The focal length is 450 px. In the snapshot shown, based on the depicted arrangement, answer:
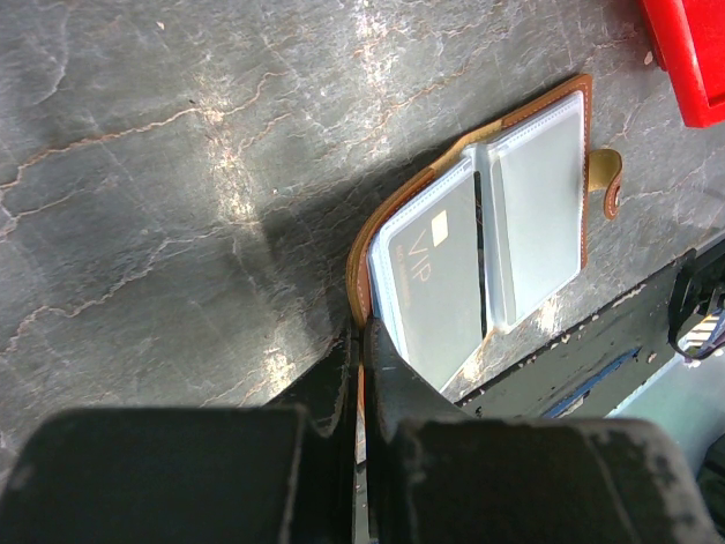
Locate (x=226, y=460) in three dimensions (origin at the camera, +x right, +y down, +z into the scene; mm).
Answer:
(-9, 13, 32)

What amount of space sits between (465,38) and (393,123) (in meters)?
0.041

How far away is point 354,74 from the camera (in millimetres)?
137

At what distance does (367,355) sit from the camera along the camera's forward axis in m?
0.111

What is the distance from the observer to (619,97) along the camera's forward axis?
0.726ft

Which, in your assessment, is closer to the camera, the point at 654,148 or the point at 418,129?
the point at 418,129

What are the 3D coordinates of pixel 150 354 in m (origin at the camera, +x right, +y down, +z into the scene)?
(-0.062, 0.024, 0.132)

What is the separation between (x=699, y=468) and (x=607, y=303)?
0.601m

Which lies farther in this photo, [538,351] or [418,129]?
[538,351]

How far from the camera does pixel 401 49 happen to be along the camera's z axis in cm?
14.3

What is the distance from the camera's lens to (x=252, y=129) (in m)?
0.125

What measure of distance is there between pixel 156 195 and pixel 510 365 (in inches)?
8.23

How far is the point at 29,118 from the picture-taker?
9.7 cm

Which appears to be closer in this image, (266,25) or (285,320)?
(266,25)

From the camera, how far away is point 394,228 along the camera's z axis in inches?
5.43

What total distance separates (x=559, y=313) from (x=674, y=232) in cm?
13.7

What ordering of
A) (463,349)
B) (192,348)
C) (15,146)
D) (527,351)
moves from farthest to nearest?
(527,351) > (463,349) > (192,348) > (15,146)

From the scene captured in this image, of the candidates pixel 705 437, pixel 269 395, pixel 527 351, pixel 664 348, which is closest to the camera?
pixel 269 395

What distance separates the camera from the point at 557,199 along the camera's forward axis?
20.1cm

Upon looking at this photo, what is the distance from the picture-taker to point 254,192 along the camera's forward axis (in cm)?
13.2

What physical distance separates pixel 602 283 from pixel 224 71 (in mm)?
259

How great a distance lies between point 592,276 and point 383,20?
20.8 centimetres

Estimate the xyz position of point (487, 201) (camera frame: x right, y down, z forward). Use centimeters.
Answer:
(4.8, -2.7, 17.4)
